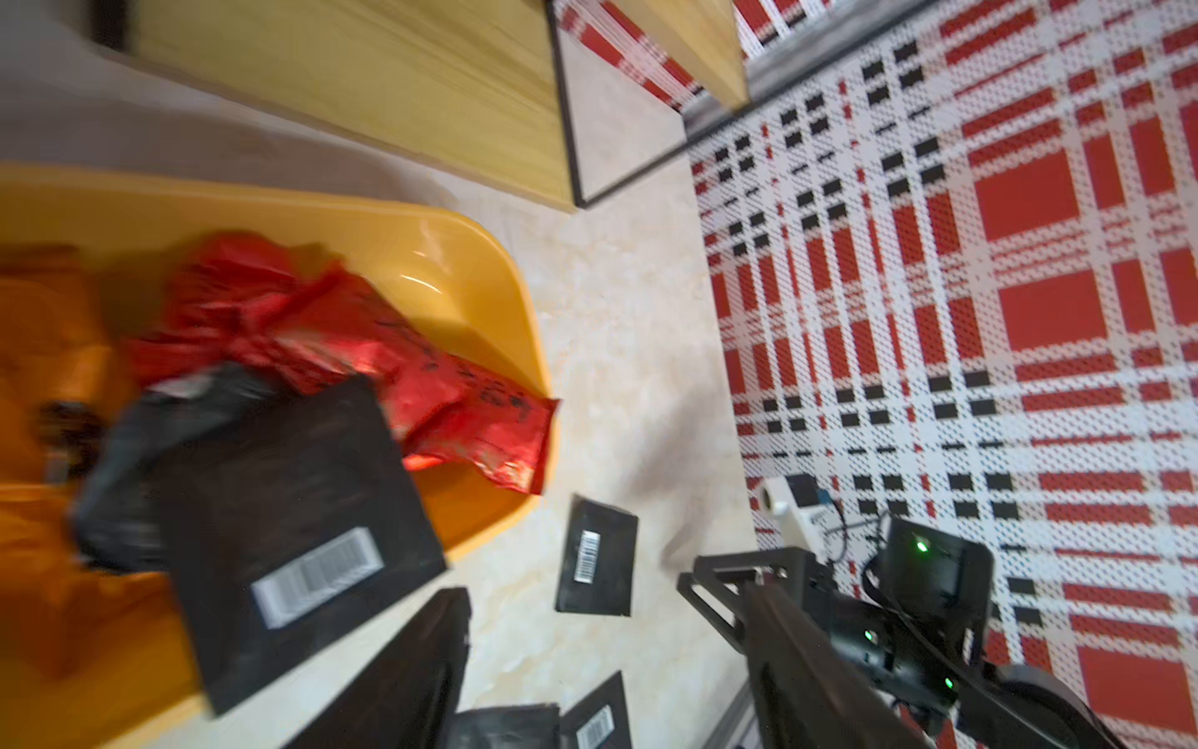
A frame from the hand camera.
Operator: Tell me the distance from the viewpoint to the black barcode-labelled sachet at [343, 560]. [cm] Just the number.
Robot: 17.4
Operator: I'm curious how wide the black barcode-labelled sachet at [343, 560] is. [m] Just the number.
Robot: 0.019
